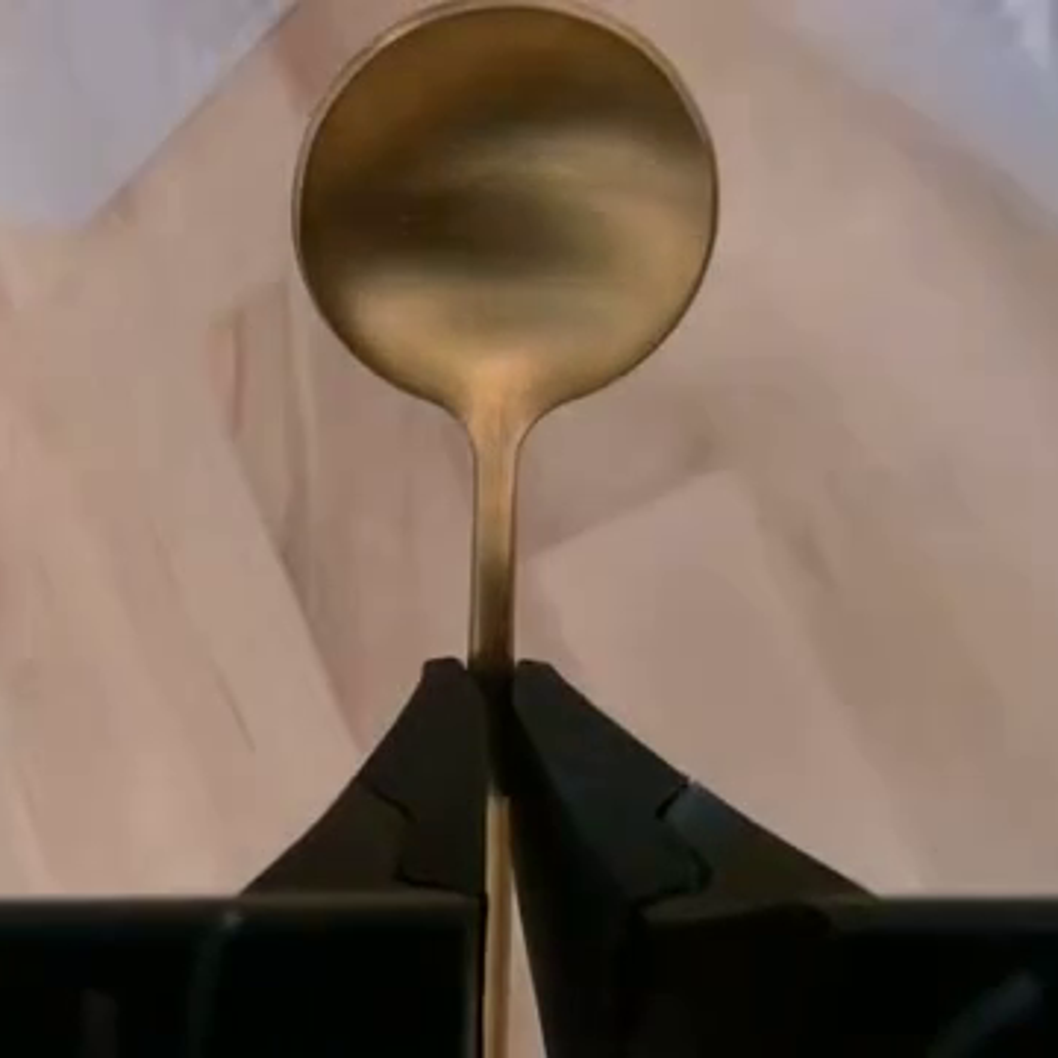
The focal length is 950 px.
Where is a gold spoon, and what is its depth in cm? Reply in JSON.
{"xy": [509, 189], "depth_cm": 9.8}
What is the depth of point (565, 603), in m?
0.18
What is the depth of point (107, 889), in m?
0.24
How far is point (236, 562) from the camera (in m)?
0.22
